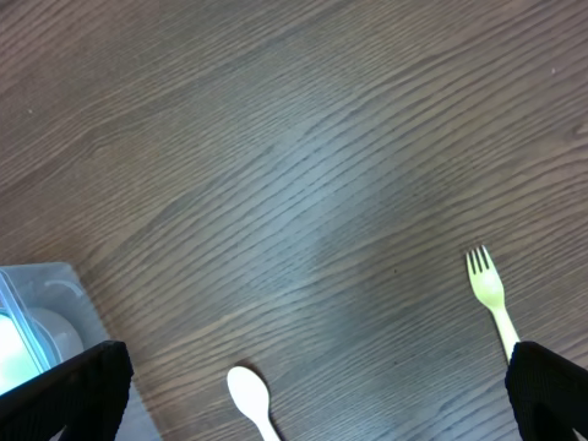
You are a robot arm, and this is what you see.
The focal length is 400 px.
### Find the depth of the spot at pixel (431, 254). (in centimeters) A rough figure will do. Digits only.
36

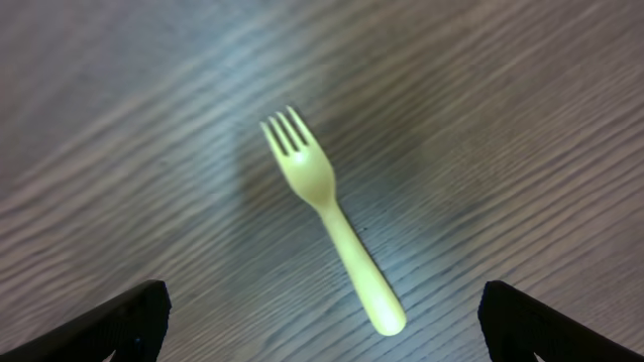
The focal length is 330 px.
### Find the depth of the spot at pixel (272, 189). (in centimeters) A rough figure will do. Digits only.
19

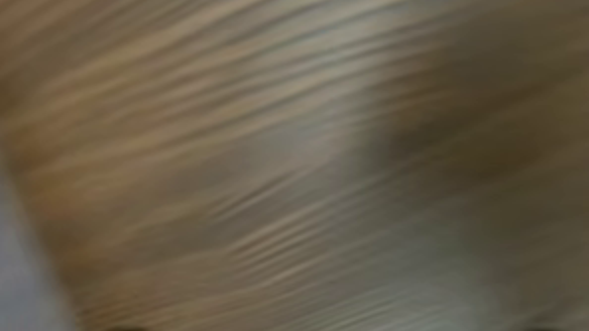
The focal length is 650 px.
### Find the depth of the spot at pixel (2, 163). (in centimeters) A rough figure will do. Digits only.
29

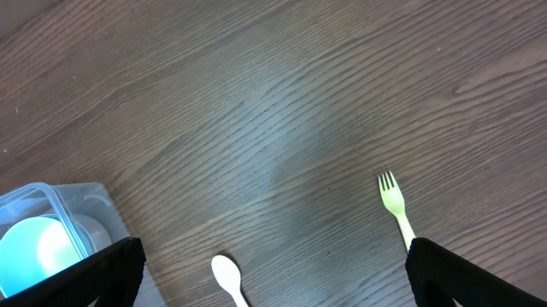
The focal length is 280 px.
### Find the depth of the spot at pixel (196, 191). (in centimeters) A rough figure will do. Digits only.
38

